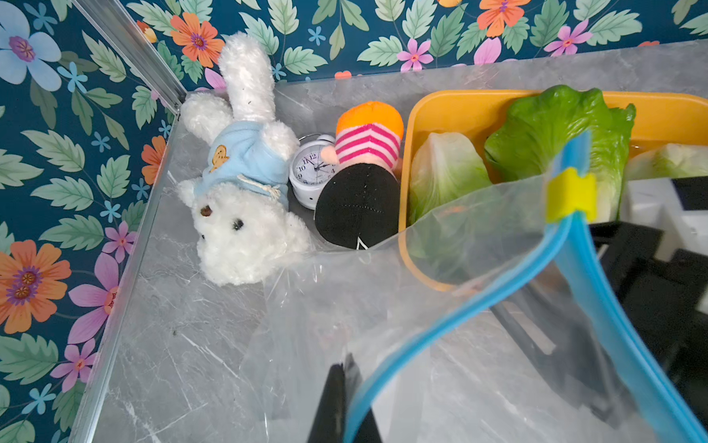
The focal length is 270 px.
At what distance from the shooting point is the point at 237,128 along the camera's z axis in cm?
33.6

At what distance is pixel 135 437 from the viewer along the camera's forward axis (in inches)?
12.12

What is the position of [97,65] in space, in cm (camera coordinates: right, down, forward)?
(-40.3, -23.0, 41.3)

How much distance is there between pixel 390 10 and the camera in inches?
16.18

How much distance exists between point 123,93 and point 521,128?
0.618 m

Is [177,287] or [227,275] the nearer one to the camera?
[227,275]

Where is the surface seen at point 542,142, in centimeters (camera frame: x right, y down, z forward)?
(20.9, -8.2, 30.0)

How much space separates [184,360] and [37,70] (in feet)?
1.335

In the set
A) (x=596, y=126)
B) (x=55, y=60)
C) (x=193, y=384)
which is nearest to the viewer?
(x=596, y=126)

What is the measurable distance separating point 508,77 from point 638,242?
419 millimetres

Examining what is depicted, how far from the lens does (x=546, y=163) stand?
0.291 metres

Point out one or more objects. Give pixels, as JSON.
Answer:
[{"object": "zipper bag", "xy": [393, 316]}]

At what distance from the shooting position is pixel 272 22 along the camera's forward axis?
1.400ft

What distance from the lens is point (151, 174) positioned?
1.641ft

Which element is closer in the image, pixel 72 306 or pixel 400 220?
pixel 400 220

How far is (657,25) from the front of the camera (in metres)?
0.426

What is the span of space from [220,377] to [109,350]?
17.4 centimetres

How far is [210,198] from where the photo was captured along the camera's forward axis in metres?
0.289
